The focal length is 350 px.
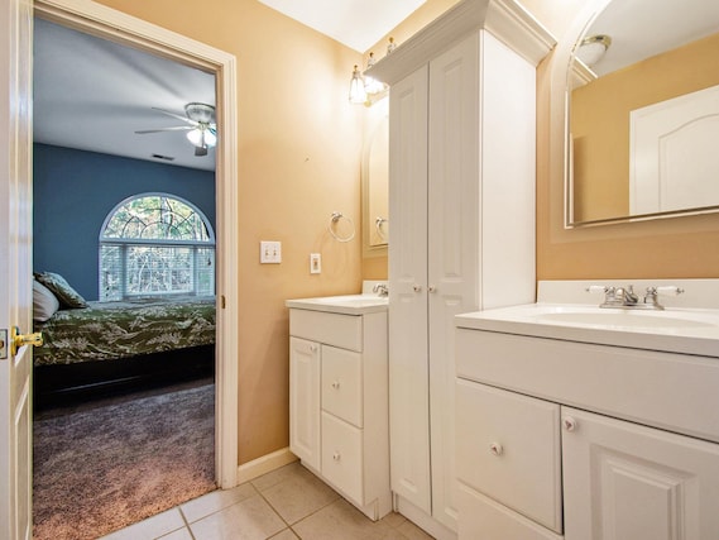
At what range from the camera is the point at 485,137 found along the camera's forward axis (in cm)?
120

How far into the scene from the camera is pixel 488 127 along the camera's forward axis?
1.21m

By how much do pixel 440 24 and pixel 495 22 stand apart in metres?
0.19

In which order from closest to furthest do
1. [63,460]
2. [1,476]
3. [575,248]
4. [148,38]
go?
[1,476] < [575,248] < [148,38] < [63,460]

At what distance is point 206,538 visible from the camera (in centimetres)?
140

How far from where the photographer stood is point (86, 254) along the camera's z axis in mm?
4621

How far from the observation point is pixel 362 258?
2.25 metres

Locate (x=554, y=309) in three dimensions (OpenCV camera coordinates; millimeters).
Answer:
(686, 137, 1191)

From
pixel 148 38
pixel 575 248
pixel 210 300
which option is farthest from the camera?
pixel 210 300

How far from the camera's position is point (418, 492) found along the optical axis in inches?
53.2

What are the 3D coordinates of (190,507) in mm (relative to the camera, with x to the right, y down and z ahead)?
(-746, 1053, 1578)

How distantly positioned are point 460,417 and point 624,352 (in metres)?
0.49

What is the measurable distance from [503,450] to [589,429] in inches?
9.4

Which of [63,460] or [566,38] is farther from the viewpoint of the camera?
[63,460]

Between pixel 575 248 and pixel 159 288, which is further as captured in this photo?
pixel 159 288

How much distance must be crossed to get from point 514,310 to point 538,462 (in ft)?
1.54

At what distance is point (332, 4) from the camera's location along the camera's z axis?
6.07ft

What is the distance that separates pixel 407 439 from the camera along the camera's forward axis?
1407 millimetres

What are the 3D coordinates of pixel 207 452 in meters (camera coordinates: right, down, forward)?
(-0.87, 1.05, 2.05)

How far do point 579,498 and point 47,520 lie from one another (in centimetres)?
202

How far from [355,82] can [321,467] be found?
81.3 inches

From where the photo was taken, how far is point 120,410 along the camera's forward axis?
2.70 meters

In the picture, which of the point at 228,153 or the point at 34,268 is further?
the point at 34,268
